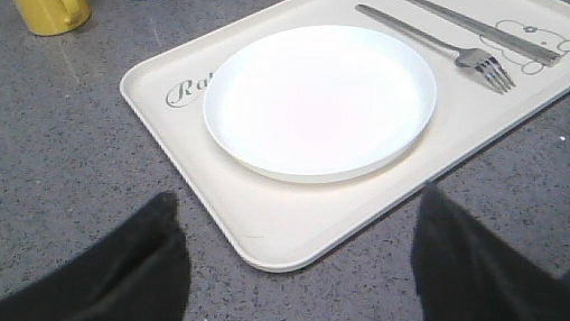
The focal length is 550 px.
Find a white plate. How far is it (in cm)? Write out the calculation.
Location: (312, 103)
Opposite edges: (203, 115), (434, 92)
Apparent size = √((434 - 203)² + (115 - 92)²) = 232 px
Actual size ≈ 18.0 cm
Depth = focal length × actual size / apparent size = 550 × 18.0 / 232 = 42.7 cm
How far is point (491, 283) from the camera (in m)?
0.083
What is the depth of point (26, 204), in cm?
40.2
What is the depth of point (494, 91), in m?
0.443
